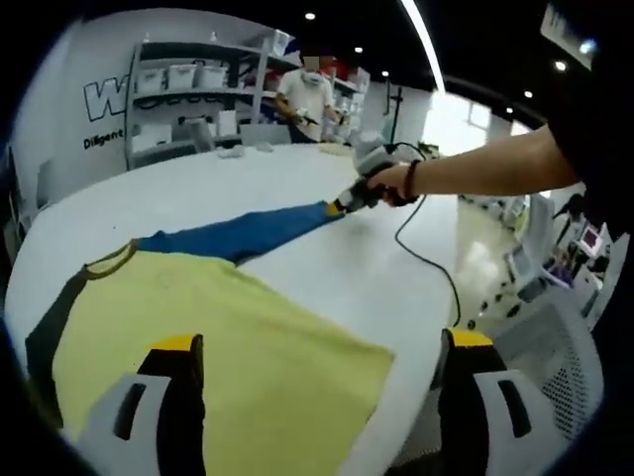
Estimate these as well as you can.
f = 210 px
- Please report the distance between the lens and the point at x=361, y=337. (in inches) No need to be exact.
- 9 inches
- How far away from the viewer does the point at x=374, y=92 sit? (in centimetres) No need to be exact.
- 431 centimetres
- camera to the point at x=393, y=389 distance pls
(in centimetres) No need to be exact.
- 16 centimetres
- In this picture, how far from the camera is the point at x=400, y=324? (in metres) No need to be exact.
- 0.24 metres
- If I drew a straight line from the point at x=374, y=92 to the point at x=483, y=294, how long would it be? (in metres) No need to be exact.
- 5.05 metres
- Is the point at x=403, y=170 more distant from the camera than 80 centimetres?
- no
